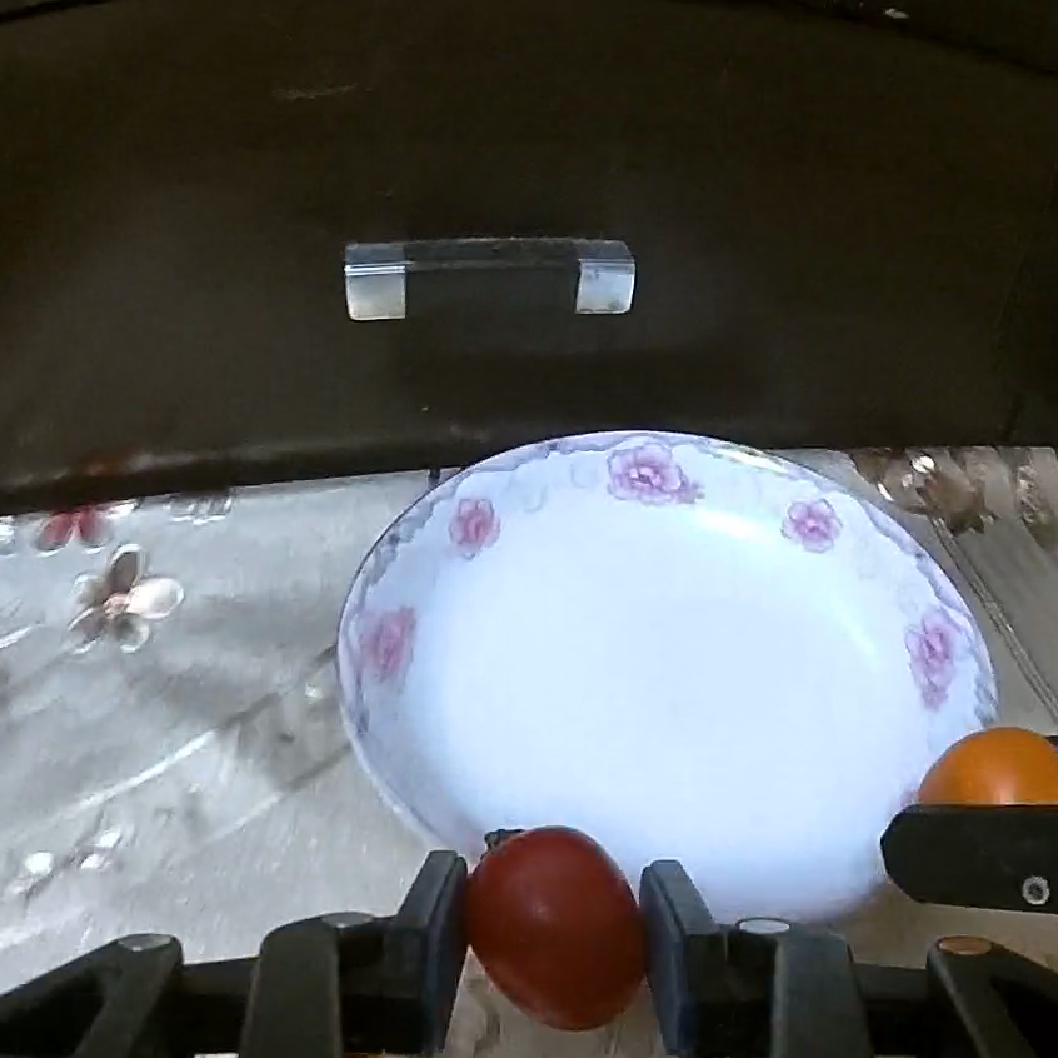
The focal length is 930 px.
Q: In terms of width, is the small red tomato @ column 548, row 914 smaller than 0.4 in?
(A) Yes
(B) No
A: B
Q: Measured from the camera, is the white floral plate @ column 659, row 643 farther or closer than the small red tomato @ column 548, row 914?
(A) closer
(B) farther
A: B
Q: Using the white floral plate @ column 659, row 643 as the anchor, which vertical direction in the image is the small red tomato @ column 548, row 914? Pick up or down.
(A) up
(B) down
A: B
